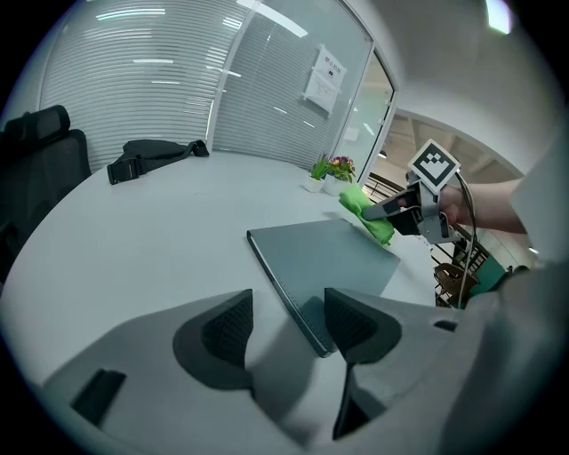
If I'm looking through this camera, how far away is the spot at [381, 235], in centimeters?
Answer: 22.7 cm
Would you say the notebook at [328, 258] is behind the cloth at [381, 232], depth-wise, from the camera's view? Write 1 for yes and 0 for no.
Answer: 0
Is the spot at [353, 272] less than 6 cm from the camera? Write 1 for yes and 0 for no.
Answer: 0
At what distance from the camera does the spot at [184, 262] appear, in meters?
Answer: 0.110 m
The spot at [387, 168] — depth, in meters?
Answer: 3.074 m
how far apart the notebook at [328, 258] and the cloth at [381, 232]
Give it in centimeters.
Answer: 15.2 cm
